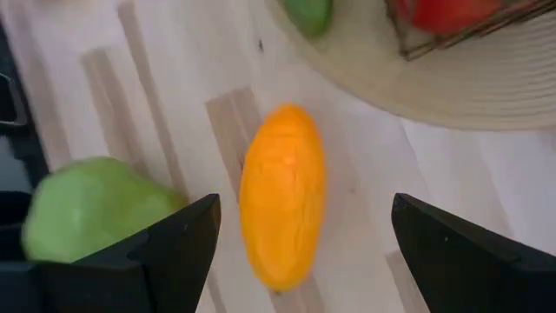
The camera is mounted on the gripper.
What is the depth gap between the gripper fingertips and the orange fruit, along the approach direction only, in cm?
about 4.8 cm
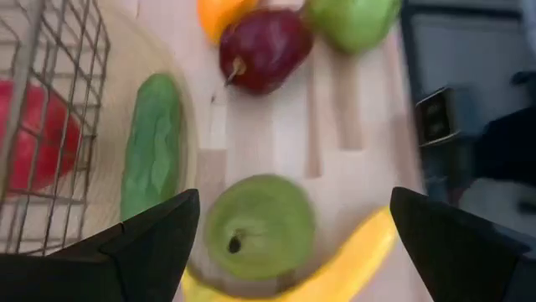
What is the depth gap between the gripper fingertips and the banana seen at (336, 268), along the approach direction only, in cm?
about 6.2 cm
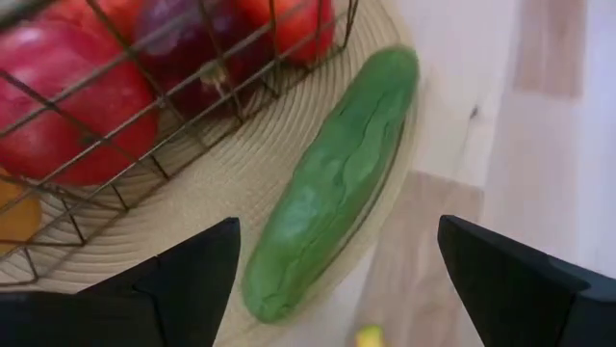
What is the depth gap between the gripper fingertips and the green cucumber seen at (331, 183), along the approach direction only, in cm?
about 3.4 cm
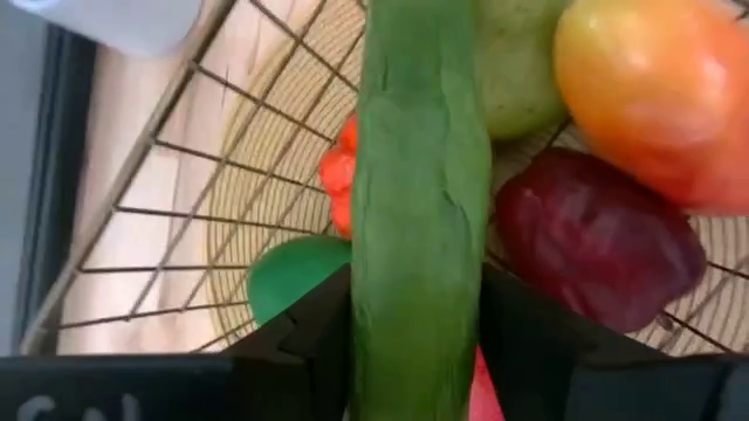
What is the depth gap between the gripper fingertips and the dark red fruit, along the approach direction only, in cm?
about 3.3 cm
